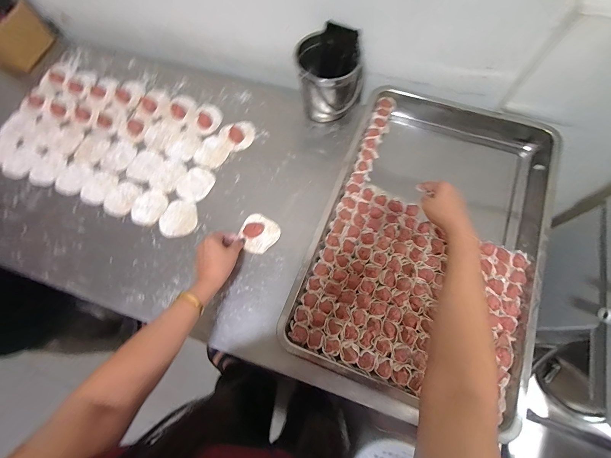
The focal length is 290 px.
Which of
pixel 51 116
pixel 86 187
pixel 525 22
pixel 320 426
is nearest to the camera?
pixel 525 22

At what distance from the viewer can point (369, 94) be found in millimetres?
676

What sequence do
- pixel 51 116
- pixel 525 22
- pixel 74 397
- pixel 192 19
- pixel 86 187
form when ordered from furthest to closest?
pixel 192 19, pixel 51 116, pixel 86 187, pixel 525 22, pixel 74 397

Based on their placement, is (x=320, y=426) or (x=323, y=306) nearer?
(x=323, y=306)

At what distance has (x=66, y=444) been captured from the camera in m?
0.279

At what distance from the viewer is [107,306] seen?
1.872 feet

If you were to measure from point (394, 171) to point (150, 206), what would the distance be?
62.8cm

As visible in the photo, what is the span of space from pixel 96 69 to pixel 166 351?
78.4 centimetres

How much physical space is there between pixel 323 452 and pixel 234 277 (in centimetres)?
81.8

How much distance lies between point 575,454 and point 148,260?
116.6 cm

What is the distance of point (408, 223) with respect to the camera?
0.560 metres

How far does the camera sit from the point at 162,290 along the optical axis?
57.5 cm

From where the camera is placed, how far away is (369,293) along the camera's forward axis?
52.2 cm

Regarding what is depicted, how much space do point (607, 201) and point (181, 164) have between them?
92.2cm

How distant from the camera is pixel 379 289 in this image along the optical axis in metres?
0.522

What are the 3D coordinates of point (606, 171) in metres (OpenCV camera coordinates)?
(0.664, -0.127, 0.650)

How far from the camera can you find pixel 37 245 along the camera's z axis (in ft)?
2.039

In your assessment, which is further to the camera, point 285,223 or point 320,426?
point 320,426

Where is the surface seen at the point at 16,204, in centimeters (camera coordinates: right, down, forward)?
(-64.1, -5.5, 65.4)

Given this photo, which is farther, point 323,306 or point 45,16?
point 45,16

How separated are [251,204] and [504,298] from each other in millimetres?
501

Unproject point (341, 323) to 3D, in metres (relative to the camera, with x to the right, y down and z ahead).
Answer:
(0.061, 0.163, 0.506)

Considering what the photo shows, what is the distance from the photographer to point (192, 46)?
0.848 m
